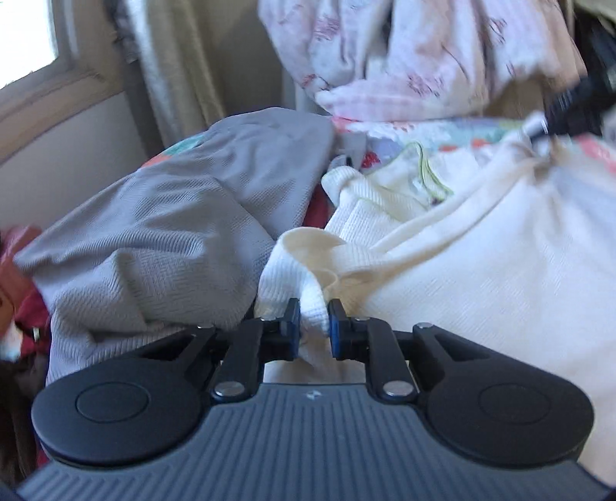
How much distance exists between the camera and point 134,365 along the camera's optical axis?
6.3cm

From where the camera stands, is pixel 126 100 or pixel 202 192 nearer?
pixel 202 192

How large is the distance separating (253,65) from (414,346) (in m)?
1.057

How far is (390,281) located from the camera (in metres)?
0.163

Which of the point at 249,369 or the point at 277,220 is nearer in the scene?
the point at 249,369

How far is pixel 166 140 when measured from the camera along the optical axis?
2.387ft

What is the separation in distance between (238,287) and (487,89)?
60.6cm

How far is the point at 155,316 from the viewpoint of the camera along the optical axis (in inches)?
5.47

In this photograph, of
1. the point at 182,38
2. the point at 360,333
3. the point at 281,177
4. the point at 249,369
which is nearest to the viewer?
the point at 249,369

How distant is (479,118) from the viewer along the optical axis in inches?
18.48

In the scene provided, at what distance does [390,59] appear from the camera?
472 mm

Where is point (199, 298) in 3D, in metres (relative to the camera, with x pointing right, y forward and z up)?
(-0.068, 0.165, -0.036)

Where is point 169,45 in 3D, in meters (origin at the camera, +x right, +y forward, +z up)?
(-0.383, 0.579, 0.527)

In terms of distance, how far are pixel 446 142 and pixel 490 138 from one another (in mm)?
95

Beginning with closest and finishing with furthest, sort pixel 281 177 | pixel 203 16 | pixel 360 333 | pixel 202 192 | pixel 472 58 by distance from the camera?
1. pixel 360 333
2. pixel 202 192
3. pixel 281 177
4. pixel 472 58
5. pixel 203 16

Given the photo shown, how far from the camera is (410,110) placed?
16.98 inches

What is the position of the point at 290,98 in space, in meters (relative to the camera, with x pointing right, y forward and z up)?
(-0.061, 0.781, 0.416)

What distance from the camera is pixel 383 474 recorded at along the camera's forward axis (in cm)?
3.8

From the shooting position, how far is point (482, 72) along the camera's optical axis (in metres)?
0.425

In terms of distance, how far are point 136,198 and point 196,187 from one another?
59 millimetres

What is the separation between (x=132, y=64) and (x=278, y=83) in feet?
1.666

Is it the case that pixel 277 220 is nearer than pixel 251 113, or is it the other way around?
pixel 277 220

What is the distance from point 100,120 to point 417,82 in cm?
85.0
